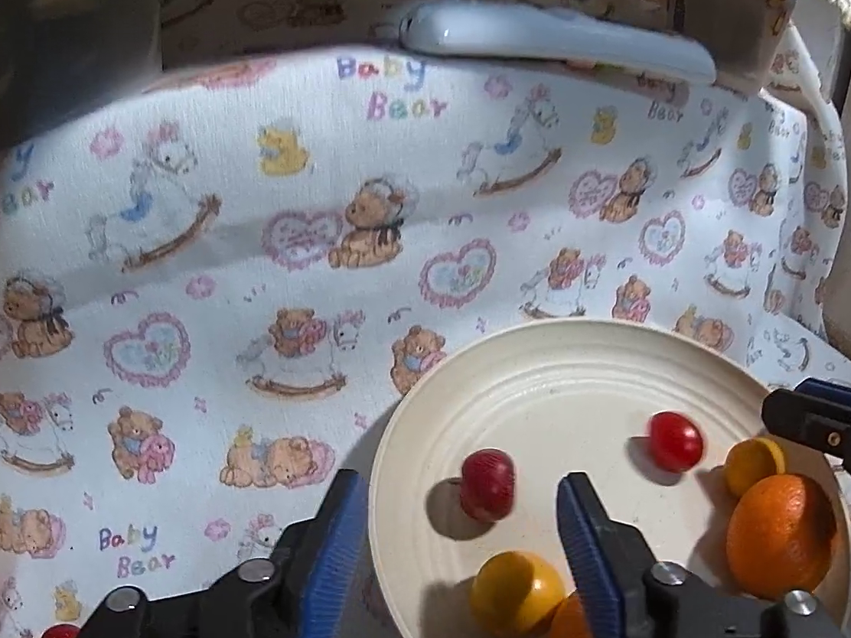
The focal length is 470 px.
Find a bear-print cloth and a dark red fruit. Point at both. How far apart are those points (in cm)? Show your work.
Bear-print cloth: pixel (185, 310), depth ≈ 14.8 cm
Dark red fruit: pixel (487, 472), depth ≈ 15.5 cm
Gap across the image ≈ 12.2 cm
Depth gap = 15.5 − 14.8 = 0.7 cm
Straight-line distance = √(gap across the image² + depth gap²) = √(12.2² + 0.7²) = 12.2 cm
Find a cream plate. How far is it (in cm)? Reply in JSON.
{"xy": [564, 396], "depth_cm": 21.0}
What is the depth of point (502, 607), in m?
0.122
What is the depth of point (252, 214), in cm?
13.8
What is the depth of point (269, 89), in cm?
11.7
